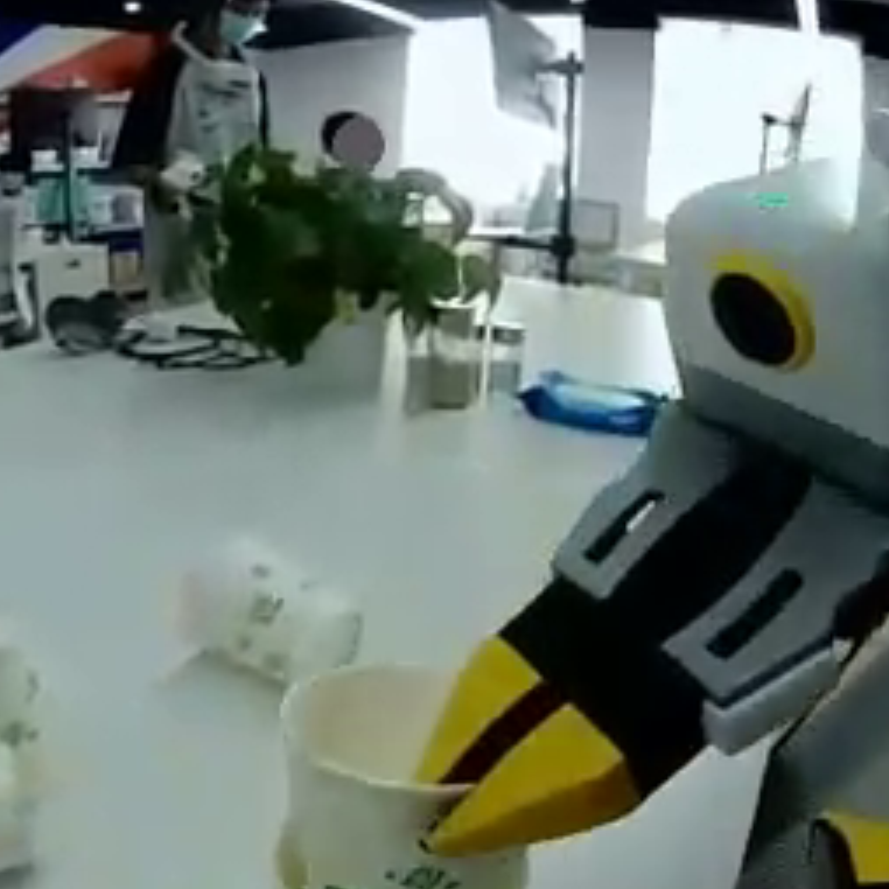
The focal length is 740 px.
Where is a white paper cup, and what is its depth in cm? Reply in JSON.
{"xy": [355, 722], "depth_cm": 21.1}
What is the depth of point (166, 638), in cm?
43.6
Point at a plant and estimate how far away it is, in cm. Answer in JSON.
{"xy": [302, 250], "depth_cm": 76.6}
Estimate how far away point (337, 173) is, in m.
0.837
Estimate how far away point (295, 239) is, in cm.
76.6
